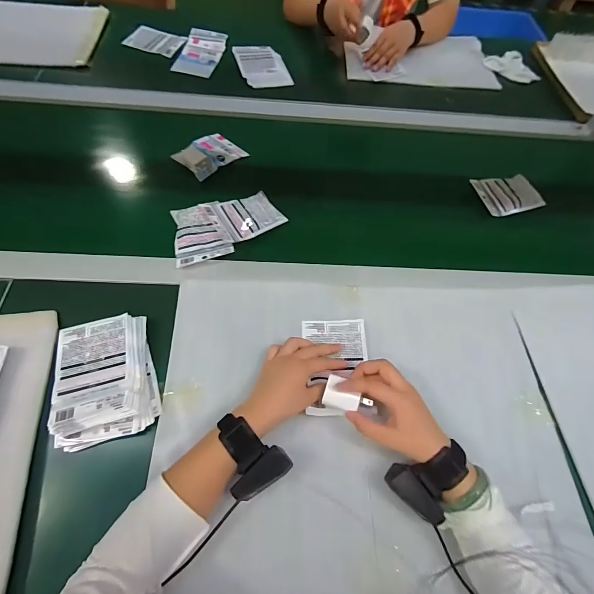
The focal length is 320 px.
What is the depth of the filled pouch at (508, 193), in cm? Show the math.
Edge pixels: (469, 179), (545, 205)
Real size ≈ 16.5 cm
Apparent size = √((545 - 469)² + (205 - 179)²) = 80 px
Distance from the camera = focal length · real size / apparent size = 320 · 16.5 / 80 = 66.0 cm
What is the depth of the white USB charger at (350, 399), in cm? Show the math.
Edge pixels: (324, 390), (374, 406)
Real size ≈ 6.8 cm
Apparent size = √((374 - 324)² + (406 - 390)²) = 52 px
Distance from the camera = focal length · real size / apparent size = 320 · 6.8 / 52 = 41.8 cm
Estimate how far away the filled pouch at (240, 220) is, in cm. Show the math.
Edge pixels: (202, 205), (287, 221)
Real size ≈ 15.7 cm
Apparent size = √((287 - 202)² + (221 - 205)²) = 86 px
Distance from the camera = focal length · real size / apparent size = 320 · 15.7 / 86 = 58.4 cm
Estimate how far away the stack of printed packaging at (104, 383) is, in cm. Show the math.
Edge pixels: (104, 319), (104, 442)
Real size ≈ 16.7 cm
Apparent size = 442 - 319 = 123 px
Distance from the camera = focal length · real size / apparent size = 320 · 16.7 / 123 = 43.4 cm
